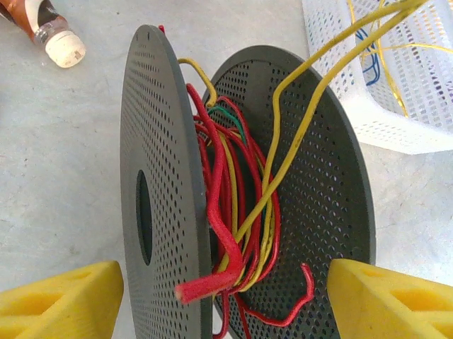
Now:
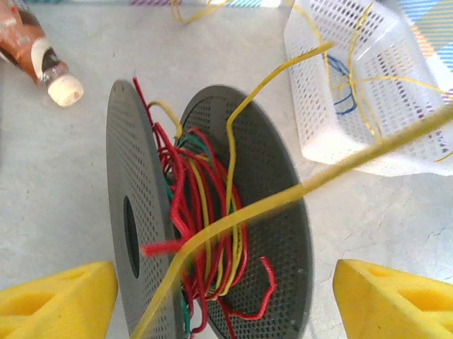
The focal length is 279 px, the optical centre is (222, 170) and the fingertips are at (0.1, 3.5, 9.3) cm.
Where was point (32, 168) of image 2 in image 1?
[31, 134]
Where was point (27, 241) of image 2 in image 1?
[26, 212]
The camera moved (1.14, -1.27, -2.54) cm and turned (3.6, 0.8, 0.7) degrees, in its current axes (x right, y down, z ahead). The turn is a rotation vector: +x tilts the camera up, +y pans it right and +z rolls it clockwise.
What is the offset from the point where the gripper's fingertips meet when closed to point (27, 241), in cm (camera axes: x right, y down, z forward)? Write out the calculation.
In image 1: (26, 212)
Lens distortion: small
Without the rotation = (26, 212) rotated by (-3.6, -0.8, -0.7) degrees = (18, 233)
Shift in x = 18 − 27 = -9 px, too small to triangulate
Depth ≈ 24.3 cm
Right of the camera ≈ -17.3 cm
Down from the camera ≈ 6.3 cm
Offset = (right, down, depth) − fingertips = (-17.3, 6.3, 24.3) − (0.1, 3.5, 9.3) = (-17.4, 2.8, 15.0) cm
Between the fingers? no
